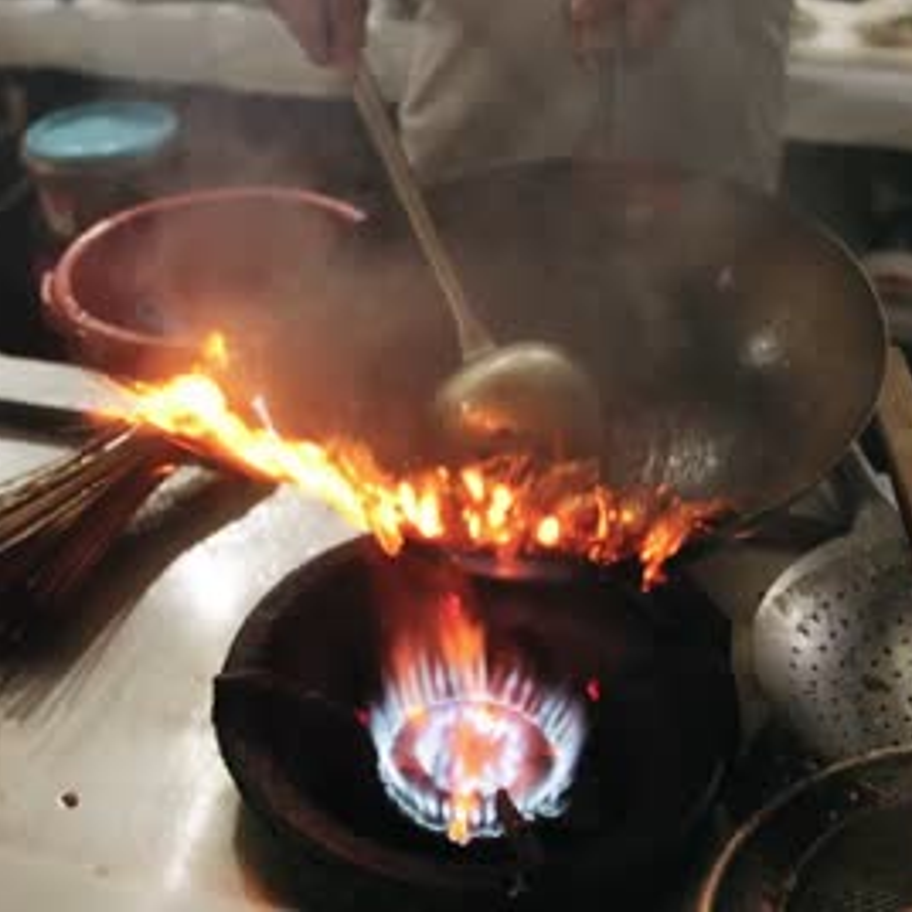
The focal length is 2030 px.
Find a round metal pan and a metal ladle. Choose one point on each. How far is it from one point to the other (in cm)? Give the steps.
Round metal pan: at (627, 304), depth ≈ 137.3 cm
Metal ladle: at (488, 372), depth ≈ 129.6 cm
Gap across the image ≈ 11.1 cm
Depth gap = 137.3 - 129.6 = 7.7 cm
Total distance = √(gap across the image² + depth gap²) = √(11.1² + 7.7²) = 13.5 cm
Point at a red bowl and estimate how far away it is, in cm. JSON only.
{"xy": [188, 273], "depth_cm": 180.9}
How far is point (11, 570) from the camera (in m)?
1.374
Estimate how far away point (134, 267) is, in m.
1.795
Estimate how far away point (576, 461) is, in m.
1.294
